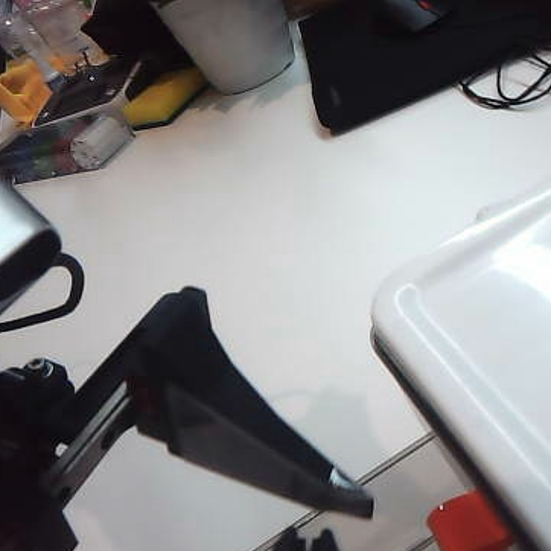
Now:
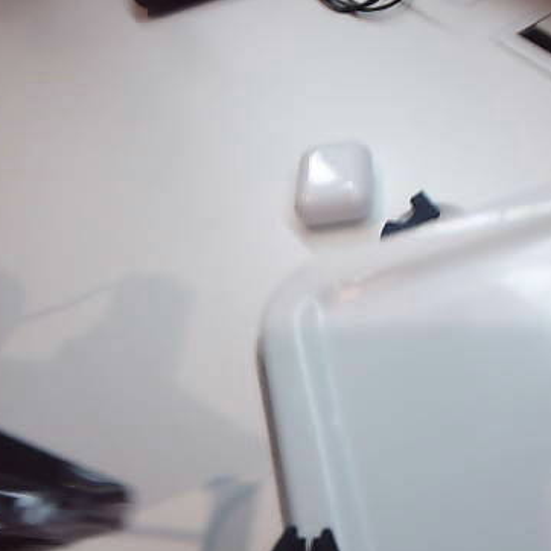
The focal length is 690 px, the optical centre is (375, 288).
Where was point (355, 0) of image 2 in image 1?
[508, 97]
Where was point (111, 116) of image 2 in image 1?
[309, 211]
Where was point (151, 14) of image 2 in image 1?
[334, 133]
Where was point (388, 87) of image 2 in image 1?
[547, 158]
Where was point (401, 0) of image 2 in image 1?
[549, 92]
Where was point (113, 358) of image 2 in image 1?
[330, 390]
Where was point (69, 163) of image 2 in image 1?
[278, 249]
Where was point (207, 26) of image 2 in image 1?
[381, 135]
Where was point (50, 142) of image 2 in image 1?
[261, 236]
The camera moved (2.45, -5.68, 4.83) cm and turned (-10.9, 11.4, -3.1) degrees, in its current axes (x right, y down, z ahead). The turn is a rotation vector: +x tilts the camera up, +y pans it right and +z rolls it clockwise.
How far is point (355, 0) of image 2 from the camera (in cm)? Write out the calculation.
Same point in image 1: (508, 97)
Lens distortion: small
Without the rotation = (508, 97) rotated by (10.9, -11.4, 3.1) degrees = (388, -44)
Parallax in y = -44 - 0 = -44 px
Pixels from centre = -44 - 288 = -332 px
Depth = (focal length * move down - pixels from centre * move ahead) / parallax = (690 * (-5.68) - (-332) * 4.83) / (-44) = (-3919.2 - (-1603.56)) / (-44) = -2315.64 / (-44) = 52.6 cm
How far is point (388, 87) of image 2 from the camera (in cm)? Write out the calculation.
Same point in image 1: (547, 158)
Lens distortion: small
Without the rotation = (547, 158) rotated by (10.9, -11.4, 3.1) degrees = (422, 28)
Parallax in y = 28 - 87 = -59 px
Pixels from centre = 28 - 288 = -260 px
Depth = (focal length * move down - pixels from centre * move ahead) / parallax = (690 * (-5.68) - (-260) * 4.83) / (-59) = (-3919.2 - (-1255.8)) / (-59) = -2663.4 / (-59) = 45.1 cm
